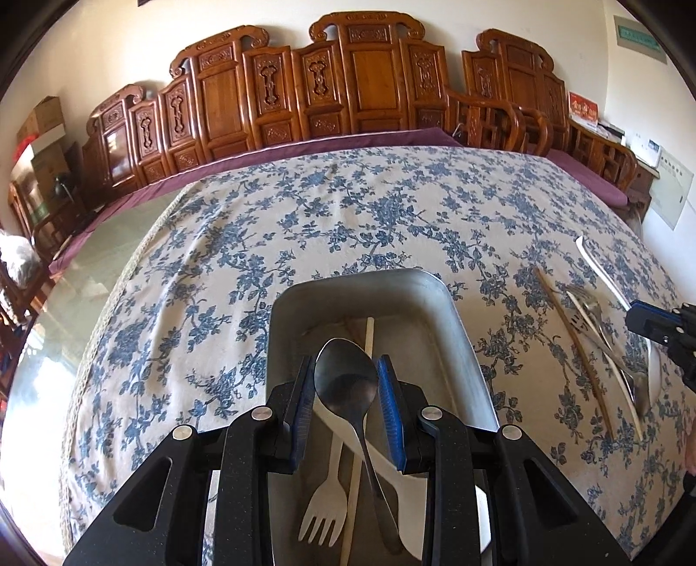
Judging by eye, the blue-flowered cloth @ (304, 217) is 35.2 centimetres from the camera.
Of the white plastic fork @ (324, 509) and point (228, 153), the one nearer the lens is the white plastic fork @ (324, 509).
From the lens, the pale chopstick @ (369, 335) is about 20.8 centimetres away.
From the viewpoint of this photo, the metal spoon @ (348, 382) is 11.4 centimetres away.
Going straight from the white spoon @ (408, 491) to the metal spoon @ (348, 382) covers 9.4 centimetres.
The 3D distance between the grey metal tray @ (467, 343) and the pale chopstick @ (369, 335) comes to 8.2 centimetres.
The white spoon @ (408, 491) appears at a camera distance of 13.2 centimetres.
Point (305, 156) lies at a distance from point (499, 401) of about 57.6 centimetres.
